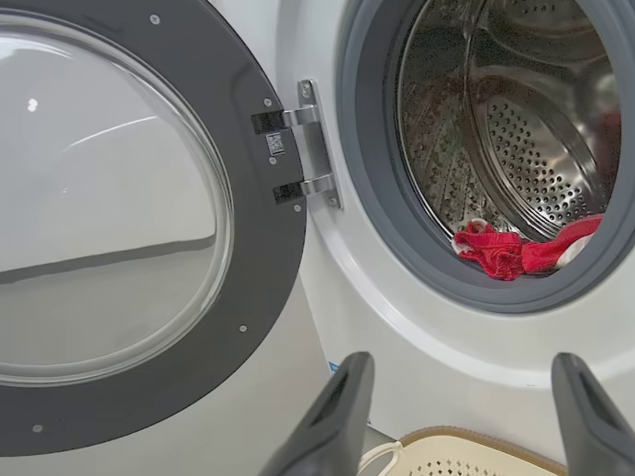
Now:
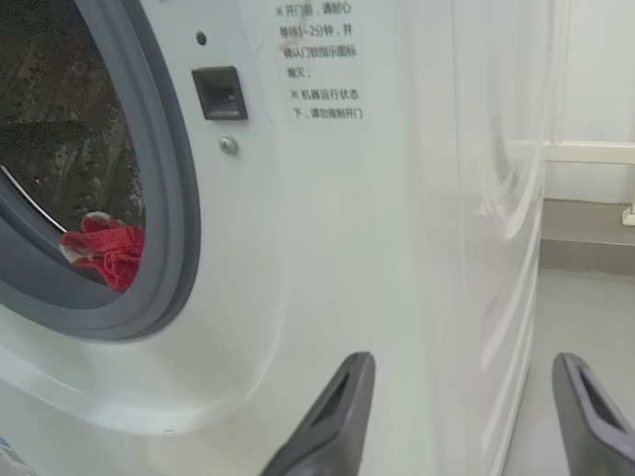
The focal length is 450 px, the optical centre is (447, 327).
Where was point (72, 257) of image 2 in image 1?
[458, 249]
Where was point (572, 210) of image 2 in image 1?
out of view
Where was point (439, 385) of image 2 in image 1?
out of view
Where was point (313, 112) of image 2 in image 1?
out of view
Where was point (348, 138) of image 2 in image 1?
out of view
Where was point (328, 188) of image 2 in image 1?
out of view
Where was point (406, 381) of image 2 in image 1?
out of view
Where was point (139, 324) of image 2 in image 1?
[539, 303]
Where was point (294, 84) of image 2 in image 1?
out of view
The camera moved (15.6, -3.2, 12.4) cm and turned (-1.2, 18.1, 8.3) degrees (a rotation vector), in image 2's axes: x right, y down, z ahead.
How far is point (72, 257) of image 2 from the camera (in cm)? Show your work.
Same point in image 1: (458, 249)
Lens distortion: small
Corrected for the turn = (458, 249) rotated by (1.2, -18.1, -8.3) degrees = (299, 245)
Shift in x = 299 - 72 = 227 px
Pixels from centre = 299 - 447 = -148 px
Depth = (focal length × move right - pixels from centre × move ahead) / shift = (450 × 15.6 - (-148) × 12.4) / 227 = (7020 - (-1835.2)) / 227 = 8855.2 / 227 = 39.0 cm
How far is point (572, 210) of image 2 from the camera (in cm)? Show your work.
Same point in image 1: out of view, so can't triangulate
Estimated depth ≈ 111.1 cm
